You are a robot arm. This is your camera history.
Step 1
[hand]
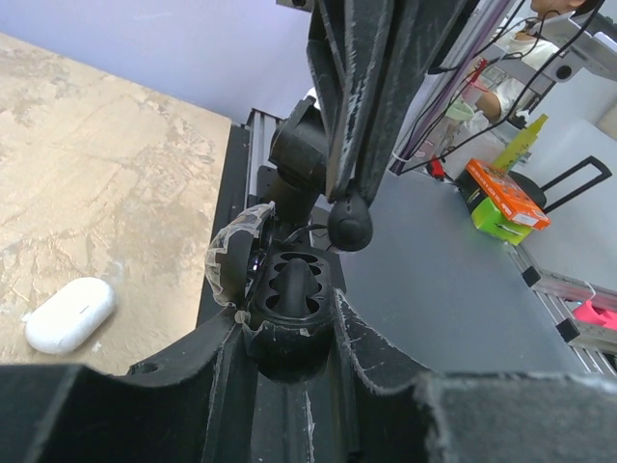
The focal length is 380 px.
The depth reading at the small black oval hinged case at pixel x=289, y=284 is 114 mm.
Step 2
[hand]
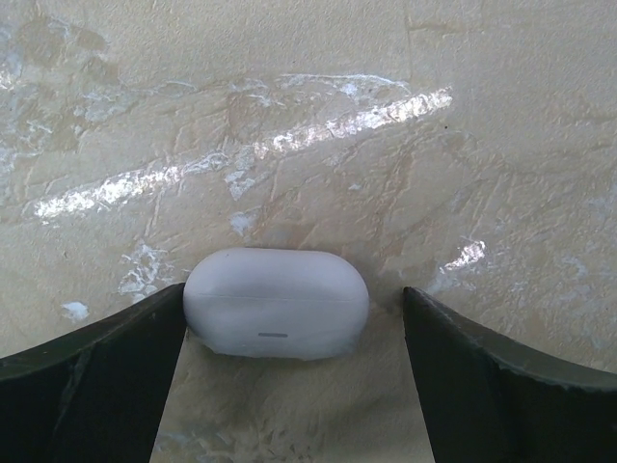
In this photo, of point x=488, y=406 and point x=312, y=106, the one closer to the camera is point x=488, y=406.
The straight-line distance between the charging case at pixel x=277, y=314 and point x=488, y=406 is 71 mm.
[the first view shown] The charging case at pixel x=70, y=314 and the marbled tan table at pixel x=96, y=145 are 260 mm apart.
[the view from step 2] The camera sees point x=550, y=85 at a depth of 146 mm.
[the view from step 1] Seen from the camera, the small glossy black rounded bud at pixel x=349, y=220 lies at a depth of 126 mm.
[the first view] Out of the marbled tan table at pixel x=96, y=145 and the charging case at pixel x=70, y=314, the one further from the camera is the marbled tan table.
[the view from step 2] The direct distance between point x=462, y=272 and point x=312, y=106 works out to 89 mm.
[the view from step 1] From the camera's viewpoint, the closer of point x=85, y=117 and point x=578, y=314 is point x=85, y=117.
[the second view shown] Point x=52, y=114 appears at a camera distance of 145 mm.
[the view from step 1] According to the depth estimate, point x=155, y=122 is 543 mm from the camera.
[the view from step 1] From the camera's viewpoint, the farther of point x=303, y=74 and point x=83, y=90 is point x=303, y=74.
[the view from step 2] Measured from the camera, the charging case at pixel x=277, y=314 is 129 mm away.
